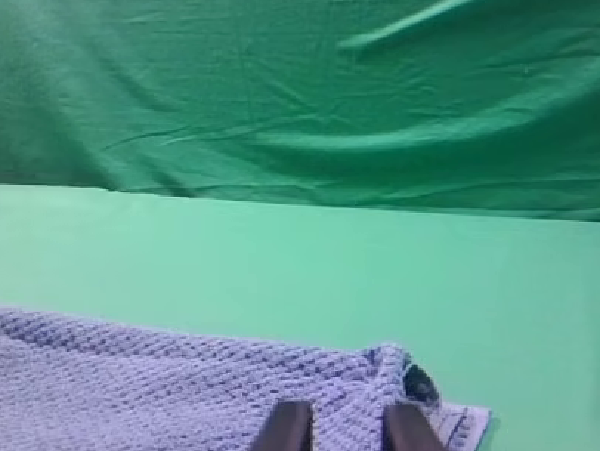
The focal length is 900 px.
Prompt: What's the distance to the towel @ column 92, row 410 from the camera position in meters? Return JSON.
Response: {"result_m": 0.496}

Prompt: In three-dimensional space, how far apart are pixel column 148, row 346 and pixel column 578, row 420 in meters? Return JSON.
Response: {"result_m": 0.260}

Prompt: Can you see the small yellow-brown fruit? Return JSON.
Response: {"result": false}

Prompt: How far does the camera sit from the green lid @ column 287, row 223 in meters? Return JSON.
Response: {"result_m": null}

